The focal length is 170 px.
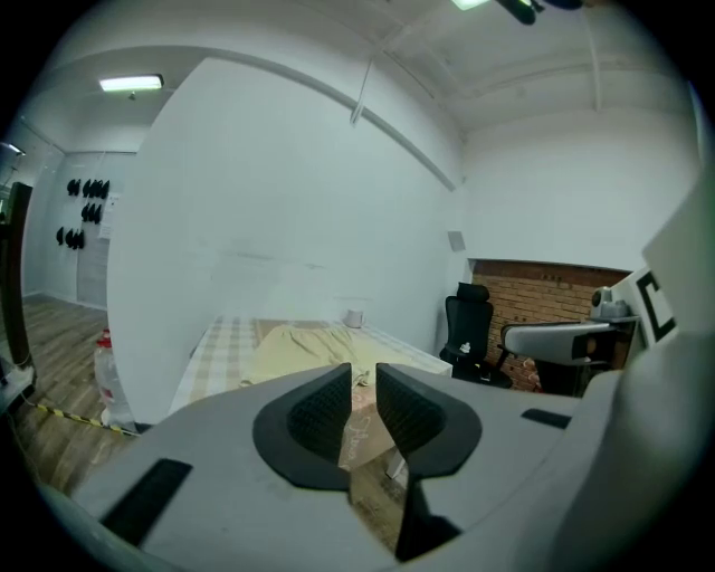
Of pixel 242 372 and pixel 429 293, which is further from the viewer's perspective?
pixel 429 293

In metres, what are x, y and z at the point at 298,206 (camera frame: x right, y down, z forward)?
(-0.296, -0.376, 0.747)

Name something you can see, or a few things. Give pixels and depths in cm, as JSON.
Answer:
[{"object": "pants", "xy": [296, 342], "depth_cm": 56.9}]

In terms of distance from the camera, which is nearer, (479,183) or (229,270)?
(229,270)

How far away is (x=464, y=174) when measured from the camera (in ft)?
5.140

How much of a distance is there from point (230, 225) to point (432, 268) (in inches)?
58.10

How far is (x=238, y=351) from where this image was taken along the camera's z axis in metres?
0.410

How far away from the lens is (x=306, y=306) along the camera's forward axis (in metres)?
0.829

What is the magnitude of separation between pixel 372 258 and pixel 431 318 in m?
0.926

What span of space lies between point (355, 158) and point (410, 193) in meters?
0.513

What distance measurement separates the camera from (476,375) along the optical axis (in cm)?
104.8

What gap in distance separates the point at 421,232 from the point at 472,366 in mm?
1203

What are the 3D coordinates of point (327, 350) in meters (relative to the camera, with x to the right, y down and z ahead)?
(-0.113, 0.232, 0.559)

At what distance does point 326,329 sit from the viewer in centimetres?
76.3

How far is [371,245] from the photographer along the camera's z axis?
1.018 metres

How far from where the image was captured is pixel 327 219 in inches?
33.07

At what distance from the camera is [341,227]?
88.9cm

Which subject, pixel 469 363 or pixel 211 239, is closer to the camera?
pixel 211 239
